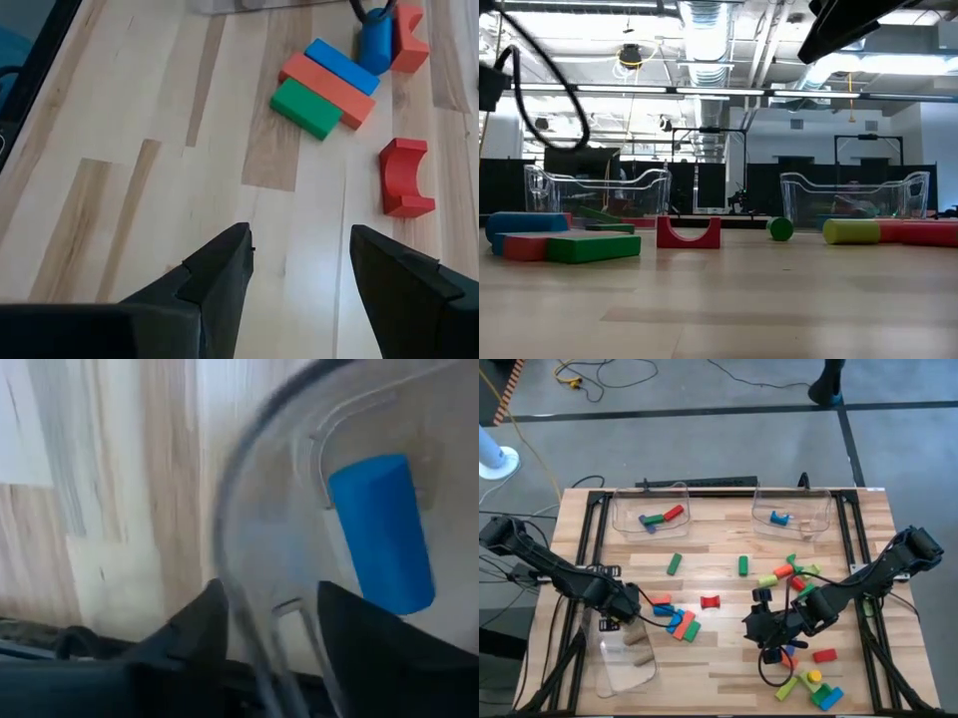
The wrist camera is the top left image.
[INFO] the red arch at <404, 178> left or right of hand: Right
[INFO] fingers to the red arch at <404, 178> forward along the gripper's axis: 16.5 centimeters
